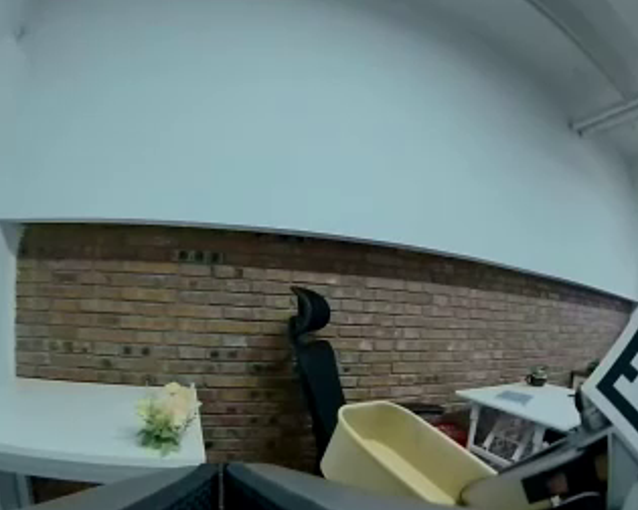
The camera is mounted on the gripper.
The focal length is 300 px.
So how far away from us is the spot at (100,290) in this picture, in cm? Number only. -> 100.5
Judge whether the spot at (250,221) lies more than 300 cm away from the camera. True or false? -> false
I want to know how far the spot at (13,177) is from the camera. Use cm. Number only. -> 80.2
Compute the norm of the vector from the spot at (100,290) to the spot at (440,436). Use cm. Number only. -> 123.3
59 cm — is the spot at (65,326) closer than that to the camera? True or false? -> false
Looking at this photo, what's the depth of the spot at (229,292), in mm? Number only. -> 1231
